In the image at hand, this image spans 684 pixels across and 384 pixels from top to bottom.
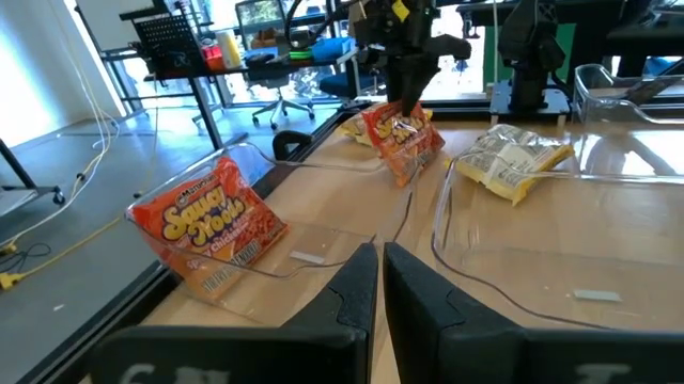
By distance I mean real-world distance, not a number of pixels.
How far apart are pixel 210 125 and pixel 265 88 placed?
897 mm

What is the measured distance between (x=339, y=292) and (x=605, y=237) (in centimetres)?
38.8

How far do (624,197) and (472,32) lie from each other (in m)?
0.930

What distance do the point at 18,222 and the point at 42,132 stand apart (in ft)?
6.834

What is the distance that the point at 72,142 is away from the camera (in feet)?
13.519

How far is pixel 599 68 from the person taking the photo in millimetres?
502

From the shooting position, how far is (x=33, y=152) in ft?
13.086

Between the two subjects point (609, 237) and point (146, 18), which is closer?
point (609, 237)

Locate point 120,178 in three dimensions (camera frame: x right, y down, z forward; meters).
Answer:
(-1.986, -0.151, 3.027)

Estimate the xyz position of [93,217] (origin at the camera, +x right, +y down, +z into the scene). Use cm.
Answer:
(-184.2, 15.7, 250.5)

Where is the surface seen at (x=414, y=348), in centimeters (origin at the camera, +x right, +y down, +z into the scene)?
(1.5, 3.2, 7.3)

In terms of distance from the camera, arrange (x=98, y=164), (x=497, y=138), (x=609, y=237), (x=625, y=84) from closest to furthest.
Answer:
(x=609, y=237) < (x=497, y=138) < (x=625, y=84) < (x=98, y=164)

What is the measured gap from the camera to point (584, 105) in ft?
1.458

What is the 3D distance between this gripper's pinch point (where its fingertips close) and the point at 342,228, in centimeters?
32.2

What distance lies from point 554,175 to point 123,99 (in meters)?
5.019

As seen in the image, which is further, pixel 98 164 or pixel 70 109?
pixel 70 109

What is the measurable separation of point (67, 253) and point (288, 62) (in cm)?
181.9

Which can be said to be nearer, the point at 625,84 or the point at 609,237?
the point at 609,237

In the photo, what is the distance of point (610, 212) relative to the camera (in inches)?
15.00

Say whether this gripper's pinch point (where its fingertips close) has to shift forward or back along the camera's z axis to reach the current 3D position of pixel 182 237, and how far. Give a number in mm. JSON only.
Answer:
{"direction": "forward", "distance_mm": 229}

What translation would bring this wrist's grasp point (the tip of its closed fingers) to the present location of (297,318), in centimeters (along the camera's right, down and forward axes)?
(-1.9, 0.3, -4.9)

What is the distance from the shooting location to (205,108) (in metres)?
3.012

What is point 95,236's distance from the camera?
7.423ft

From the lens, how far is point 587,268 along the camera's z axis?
1.048 feet

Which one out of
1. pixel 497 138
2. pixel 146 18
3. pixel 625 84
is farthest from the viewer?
pixel 146 18

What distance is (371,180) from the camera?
1.706 ft

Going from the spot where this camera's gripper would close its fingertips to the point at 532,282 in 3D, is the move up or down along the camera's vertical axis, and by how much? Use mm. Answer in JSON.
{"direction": "down", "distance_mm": 61}
